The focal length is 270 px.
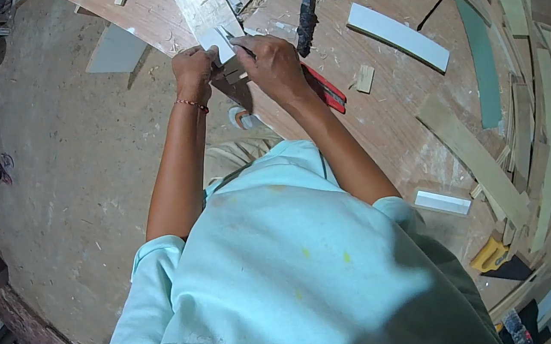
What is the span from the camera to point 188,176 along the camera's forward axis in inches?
11.95

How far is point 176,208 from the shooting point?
0.29m

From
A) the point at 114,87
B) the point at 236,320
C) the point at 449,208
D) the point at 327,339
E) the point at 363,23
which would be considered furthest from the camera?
the point at 114,87

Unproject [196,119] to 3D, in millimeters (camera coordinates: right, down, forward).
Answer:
(-99, -68, 322)

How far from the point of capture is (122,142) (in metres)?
1.33

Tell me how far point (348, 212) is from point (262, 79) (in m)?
0.18

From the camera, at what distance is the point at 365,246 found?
8.46 inches

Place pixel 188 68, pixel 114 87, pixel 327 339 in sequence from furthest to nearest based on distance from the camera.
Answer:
pixel 114 87 > pixel 188 68 > pixel 327 339

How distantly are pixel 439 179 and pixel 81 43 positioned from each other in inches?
70.12

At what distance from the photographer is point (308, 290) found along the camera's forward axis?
0.625ft

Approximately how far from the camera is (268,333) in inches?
6.67

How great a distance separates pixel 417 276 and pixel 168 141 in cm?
30.8

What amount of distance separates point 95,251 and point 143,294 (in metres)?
1.97

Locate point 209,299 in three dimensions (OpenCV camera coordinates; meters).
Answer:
(-0.054, 0.106, 0.197)

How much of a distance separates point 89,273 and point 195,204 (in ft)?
7.26

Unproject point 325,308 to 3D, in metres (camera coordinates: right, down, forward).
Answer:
(0.040, 0.099, 0.175)

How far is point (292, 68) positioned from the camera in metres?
0.30

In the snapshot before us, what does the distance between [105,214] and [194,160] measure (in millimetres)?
1595

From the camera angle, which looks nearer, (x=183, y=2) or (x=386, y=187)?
(x=386, y=187)

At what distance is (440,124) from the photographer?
1.350 ft

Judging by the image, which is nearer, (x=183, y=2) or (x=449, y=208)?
(x=183, y=2)

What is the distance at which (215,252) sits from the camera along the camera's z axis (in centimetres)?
21.9

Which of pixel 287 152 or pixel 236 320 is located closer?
pixel 236 320
